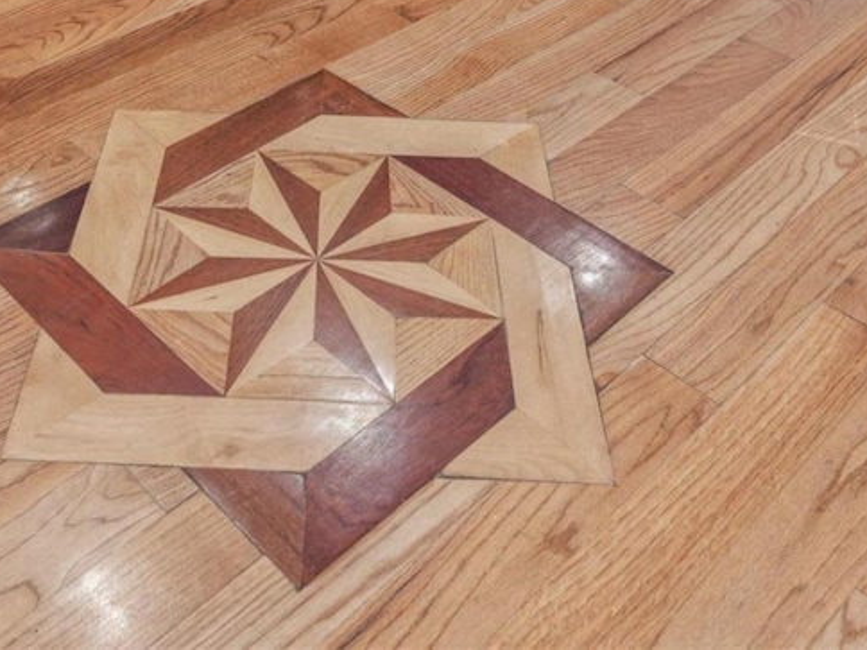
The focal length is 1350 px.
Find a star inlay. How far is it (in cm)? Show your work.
Pixel: (316, 269)
Opposite edges: (147, 269), (491, 269)
Apparent size = 491 - 147 = 344 px
True size ~ 44.4 cm
Distance from the camera = focal length * true size / apparent size = 1350 * 44.4 / 344 = 174.2 cm
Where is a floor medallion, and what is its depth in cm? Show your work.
Pixel: (317, 310)
Opposite edges: (11, 294), (640, 299)
Apparent size = sqrt((640 - 11)**2 + (299 - 294)**2) = 629 px
True size ~ 79.2 cm
Distance from the camera = focal length * true size / apparent size = 1350 * 79.2 / 629 = 170.0 cm
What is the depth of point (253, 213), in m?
1.835
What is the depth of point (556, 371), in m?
1.634
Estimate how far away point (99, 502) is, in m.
1.510
